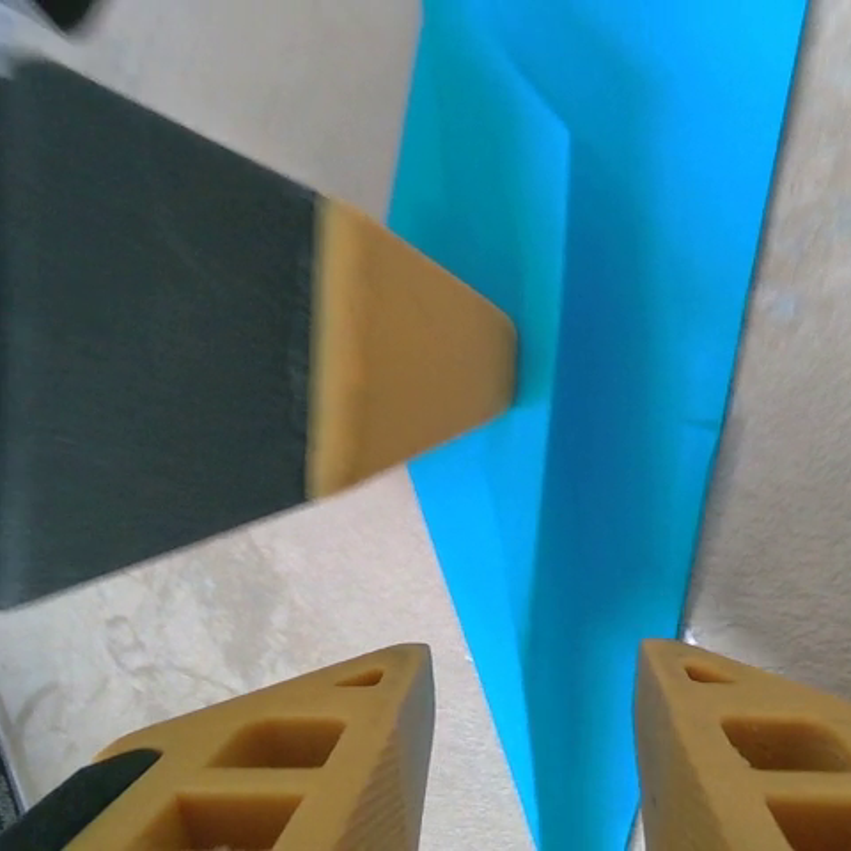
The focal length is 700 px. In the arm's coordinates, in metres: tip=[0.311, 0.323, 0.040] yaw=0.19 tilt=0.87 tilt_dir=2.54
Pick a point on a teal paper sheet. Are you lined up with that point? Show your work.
Teal paper sheet: pixel (589, 149)
Going straight down, the gripper lands at: (648, 640)
Gap right in the picture ≈ -0.009 m
Gap up in the picture ≈ 0.087 m
Picture right, in the arm's axes = (cos(yaw), sin(yaw)) = (cos(0.19), sin(0.19)) = (0.982, 0.189)
Picture up, in the arm's axes = (-sin(yaw), cos(yaw)) = (-0.189, 0.982)
Move = gap right × picture right + gap up × picture up = -0.009 × (0.982, 0.189) + 0.087 × (-0.189, 0.982) = (-0.025, 0.084) m
Target = tip + move = (0.311, 0.323) + (-0.025, 0.084) = (0.286, 0.407) m
Distance to move = √((-0.025)² + 0.084²) = 0.088 m
Lined up (within 0.02 m)? 0.088 ≥ 0.02, so no
